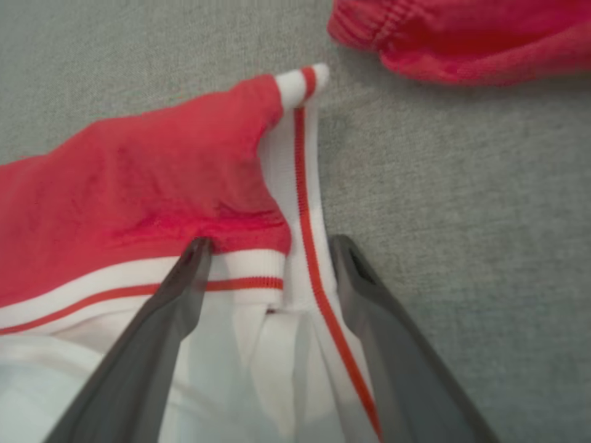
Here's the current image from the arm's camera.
> Compute the depth of the point at (506, 227) in camera coordinates. (in cm)
8.2 centimetres
> Along the viewing direction, how far away is the point at (327, 171)? (in cm)
9.9 centimetres
> The point at (322, 115) or the point at (564, 398), farther from camera?
the point at (322, 115)
> Would you say the point at (217, 77) lies more than 8 centimetres from where the camera is? True or false?
true
> How far away does the point at (441, 109) sit from the point where this was shot? (in cm)
9.0 centimetres
> Could you estimate how far the point at (415, 157) is from the camera? (in cm)
9.0 centimetres
